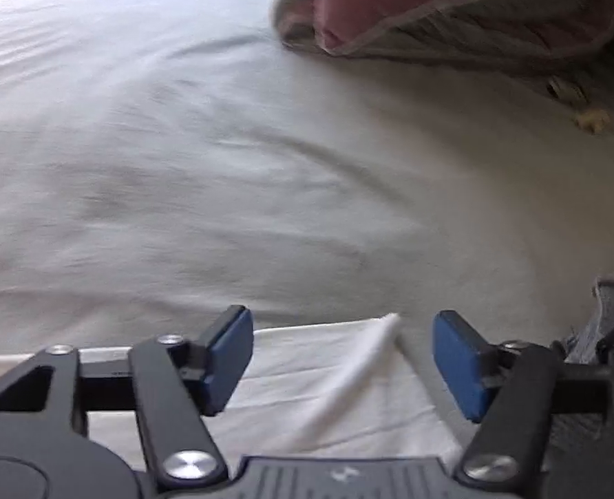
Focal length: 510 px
Along the viewing direction, how far away is the point at x=90, y=91? Give it in centimetres. Leave out the unit.
43.9

From the point at x=90, y=91, how far is the point at x=377, y=62? Give it in centimetres. Leave out the unit.
32.0

Find the distance between the point at x=330, y=316 and the camera. Give it in centimetres. Leave out the unit.
24.0

Is the distance from the camera to the point at x=169, y=435 smaller than the distance from the camera to the point at x=360, y=405?
Yep

Is the point at x=377, y=62 less than 80 cm out from the lens?
Yep

what is distance of the point at x=551, y=157 to the camera
Give it in centimetres. Leave out the unit.
39.2

What's the as-the-crow-flies distance from the point at x=360, y=405 to the point at x=330, y=316? Give it in centimetres. Leave out the unit.
5.1

